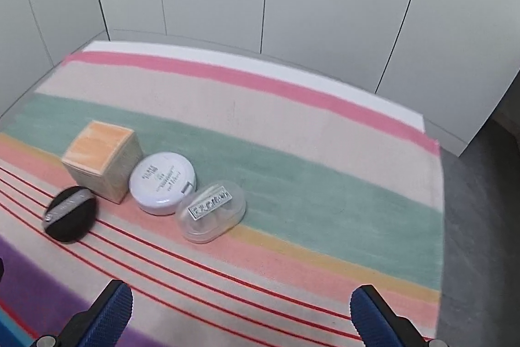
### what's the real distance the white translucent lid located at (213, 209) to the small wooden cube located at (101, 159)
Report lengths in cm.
Just about 10cm.

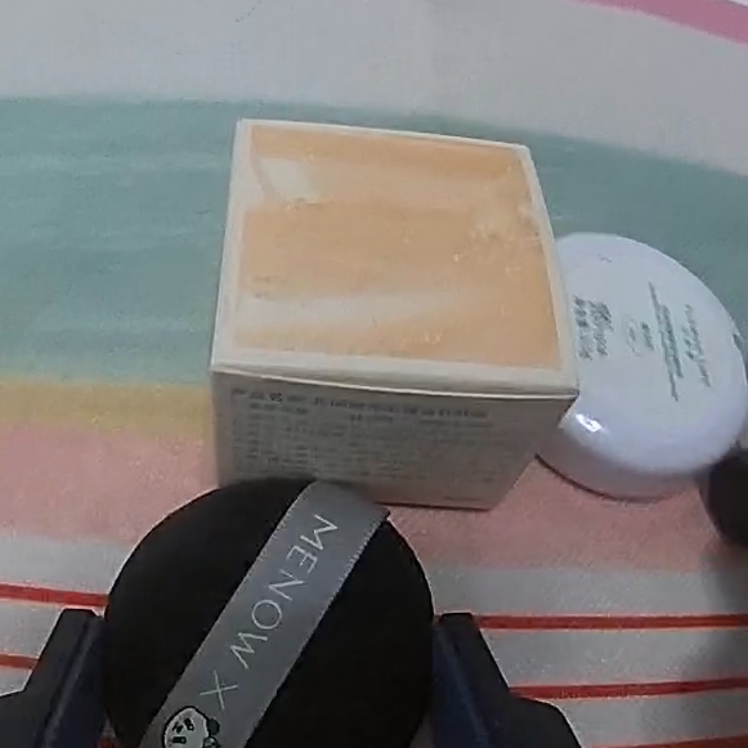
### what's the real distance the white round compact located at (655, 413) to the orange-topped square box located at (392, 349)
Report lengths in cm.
Just about 6cm.

